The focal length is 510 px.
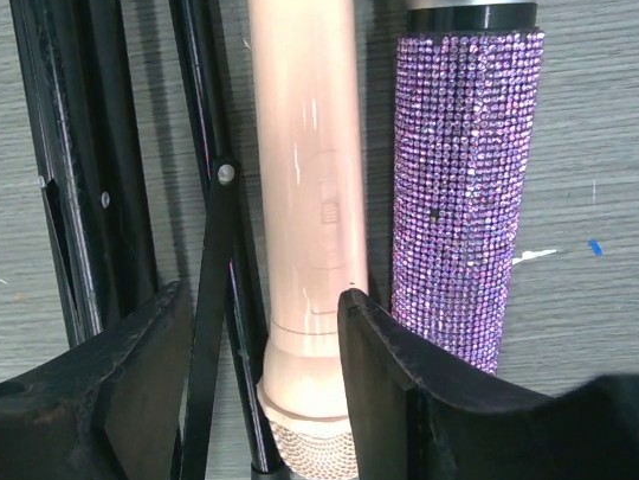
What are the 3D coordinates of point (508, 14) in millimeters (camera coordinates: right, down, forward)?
(49, -59, 138)

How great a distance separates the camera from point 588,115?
0.186 meters

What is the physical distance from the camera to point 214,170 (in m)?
0.170

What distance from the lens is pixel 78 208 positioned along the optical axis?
13.8 centimetres

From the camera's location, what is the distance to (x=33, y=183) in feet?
0.625

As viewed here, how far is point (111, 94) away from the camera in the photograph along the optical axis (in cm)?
14.2

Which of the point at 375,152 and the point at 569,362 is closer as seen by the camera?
the point at 375,152

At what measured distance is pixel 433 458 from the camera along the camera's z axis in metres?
0.066

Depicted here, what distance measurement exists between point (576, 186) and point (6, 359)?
0.247 metres

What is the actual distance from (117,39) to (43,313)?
127 millimetres

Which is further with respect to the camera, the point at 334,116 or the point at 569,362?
the point at 569,362

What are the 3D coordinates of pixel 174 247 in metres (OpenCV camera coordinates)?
(-0.058, 0.003, 0.200)

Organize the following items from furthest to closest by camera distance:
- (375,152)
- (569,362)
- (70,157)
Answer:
(569,362) > (375,152) > (70,157)

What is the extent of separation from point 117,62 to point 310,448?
140 mm

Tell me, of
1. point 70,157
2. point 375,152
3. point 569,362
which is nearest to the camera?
point 70,157

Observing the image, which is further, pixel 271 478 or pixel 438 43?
pixel 271 478

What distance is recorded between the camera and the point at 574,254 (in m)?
0.204

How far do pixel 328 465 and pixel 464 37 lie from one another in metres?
0.144

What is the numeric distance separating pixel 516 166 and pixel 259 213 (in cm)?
9.1

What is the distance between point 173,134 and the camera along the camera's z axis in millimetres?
185

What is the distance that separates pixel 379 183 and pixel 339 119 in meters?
0.045

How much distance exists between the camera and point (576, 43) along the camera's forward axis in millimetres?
178

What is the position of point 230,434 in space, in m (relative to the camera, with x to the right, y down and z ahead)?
(-0.041, 0.089, 0.232)
